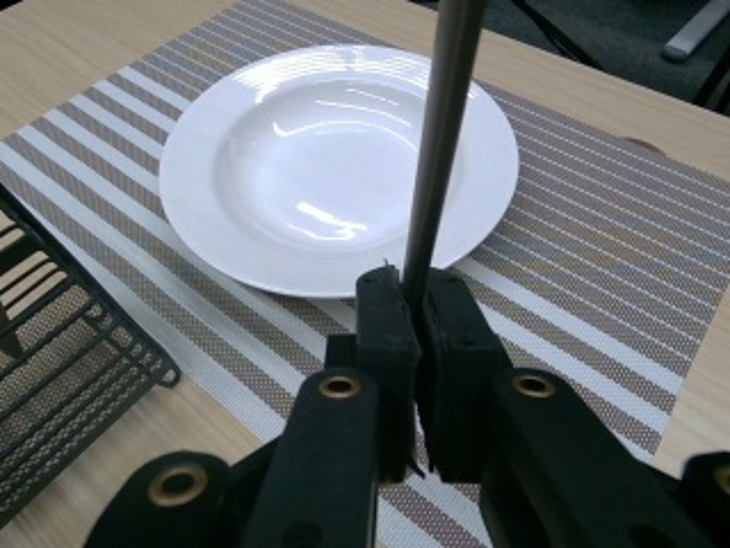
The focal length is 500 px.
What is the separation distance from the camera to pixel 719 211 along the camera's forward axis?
30.5 cm

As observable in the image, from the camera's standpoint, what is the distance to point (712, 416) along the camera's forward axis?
0.770ft

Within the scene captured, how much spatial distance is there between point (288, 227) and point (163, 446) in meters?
0.135

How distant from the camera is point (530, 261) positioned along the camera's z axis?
287 millimetres

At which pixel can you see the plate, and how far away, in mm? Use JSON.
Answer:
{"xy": [336, 160], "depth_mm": 326}

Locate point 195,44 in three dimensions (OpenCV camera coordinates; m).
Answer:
(-0.146, -0.197, 0.422)

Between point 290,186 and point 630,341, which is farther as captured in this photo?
point 290,186

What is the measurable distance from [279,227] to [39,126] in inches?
8.79

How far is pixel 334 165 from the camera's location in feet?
1.061

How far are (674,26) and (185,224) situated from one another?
1776 mm

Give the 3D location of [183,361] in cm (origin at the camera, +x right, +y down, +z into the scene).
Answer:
(-9.5, 4.6, 25.8)

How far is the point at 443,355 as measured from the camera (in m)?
0.076

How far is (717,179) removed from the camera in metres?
0.319

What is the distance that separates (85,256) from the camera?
11.77 inches

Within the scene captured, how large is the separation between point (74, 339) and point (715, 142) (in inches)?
16.66

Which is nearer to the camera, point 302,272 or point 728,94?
point 302,272

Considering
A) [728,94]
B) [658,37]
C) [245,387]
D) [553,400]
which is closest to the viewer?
[553,400]

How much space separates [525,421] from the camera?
0.064m
